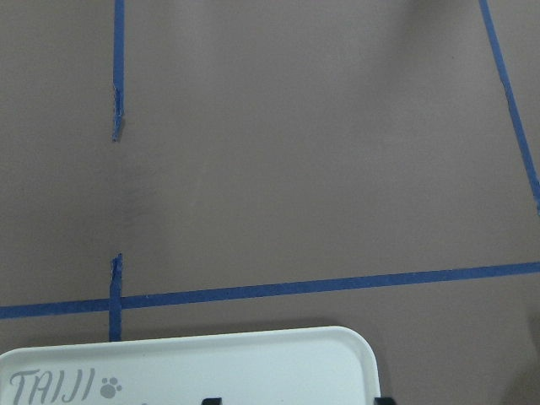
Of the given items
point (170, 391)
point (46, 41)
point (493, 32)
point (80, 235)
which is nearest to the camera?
point (170, 391)

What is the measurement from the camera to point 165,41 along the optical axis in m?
0.392

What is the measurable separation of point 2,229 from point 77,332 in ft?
0.363

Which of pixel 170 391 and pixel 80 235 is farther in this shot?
pixel 80 235

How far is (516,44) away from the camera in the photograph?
42.6 cm

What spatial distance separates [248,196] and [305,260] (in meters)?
0.077

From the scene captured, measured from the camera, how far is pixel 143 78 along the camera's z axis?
380 millimetres

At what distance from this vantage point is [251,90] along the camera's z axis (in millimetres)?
385

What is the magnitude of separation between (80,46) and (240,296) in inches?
11.28

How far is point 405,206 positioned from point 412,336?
116 mm

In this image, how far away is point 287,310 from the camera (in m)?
0.334

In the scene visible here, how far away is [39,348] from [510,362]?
389 mm

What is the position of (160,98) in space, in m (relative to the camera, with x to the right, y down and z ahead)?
(-0.105, -0.102, 0.376)

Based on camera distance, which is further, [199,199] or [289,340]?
[199,199]

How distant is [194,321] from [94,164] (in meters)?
0.166

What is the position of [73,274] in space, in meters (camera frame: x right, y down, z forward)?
(-0.164, 0.058, 0.328)

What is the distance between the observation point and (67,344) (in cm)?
31.4

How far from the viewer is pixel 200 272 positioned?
33.6 cm

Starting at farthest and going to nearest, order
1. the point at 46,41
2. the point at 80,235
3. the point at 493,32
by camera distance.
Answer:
the point at 493,32
the point at 46,41
the point at 80,235

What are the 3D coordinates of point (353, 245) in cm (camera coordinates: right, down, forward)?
(7.4, 3.7, 35.3)

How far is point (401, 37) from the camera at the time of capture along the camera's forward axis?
16.39 inches

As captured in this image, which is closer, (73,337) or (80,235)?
(73,337)

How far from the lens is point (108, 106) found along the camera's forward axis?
0.369 m
